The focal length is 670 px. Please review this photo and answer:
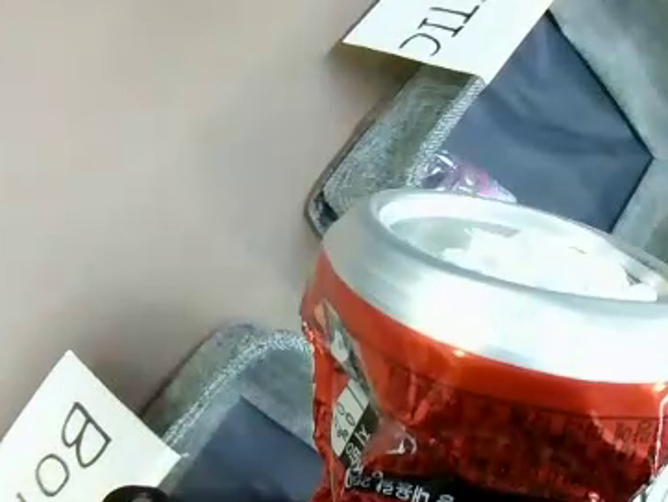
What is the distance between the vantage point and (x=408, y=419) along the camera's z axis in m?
0.091

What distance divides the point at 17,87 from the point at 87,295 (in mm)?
106

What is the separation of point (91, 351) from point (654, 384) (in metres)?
0.279

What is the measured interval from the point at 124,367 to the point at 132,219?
2.82 inches

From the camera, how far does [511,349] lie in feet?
0.274

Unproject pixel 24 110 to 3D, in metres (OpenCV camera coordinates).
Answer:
(-0.148, -0.069, 0.295)

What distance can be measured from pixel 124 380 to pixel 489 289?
266 millimetres

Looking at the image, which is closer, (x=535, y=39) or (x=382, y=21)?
(x=382, y=21)

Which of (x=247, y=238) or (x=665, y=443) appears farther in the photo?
(x=247, y=238)

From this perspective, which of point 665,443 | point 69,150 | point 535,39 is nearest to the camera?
point 665,443

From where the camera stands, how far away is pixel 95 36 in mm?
303

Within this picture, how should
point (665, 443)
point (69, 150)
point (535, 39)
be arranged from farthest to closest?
point (535, 39), point (69, 150), point (665, 443)

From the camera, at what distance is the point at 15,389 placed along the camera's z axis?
30.0 centimetres

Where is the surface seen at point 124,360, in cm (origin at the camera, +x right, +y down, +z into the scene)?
(-10.3, 5.2, 31.4)

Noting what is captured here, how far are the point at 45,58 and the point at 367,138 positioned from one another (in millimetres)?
165

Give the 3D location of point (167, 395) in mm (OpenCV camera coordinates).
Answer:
(-81, 69, 313)

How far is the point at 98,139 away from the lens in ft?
1.004

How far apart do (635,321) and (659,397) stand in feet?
0.037

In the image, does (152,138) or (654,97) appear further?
(654,97)

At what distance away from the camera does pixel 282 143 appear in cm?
33.1

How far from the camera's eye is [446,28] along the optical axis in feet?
0.999

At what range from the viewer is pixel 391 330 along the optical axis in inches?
3.57

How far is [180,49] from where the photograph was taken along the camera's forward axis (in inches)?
12.39
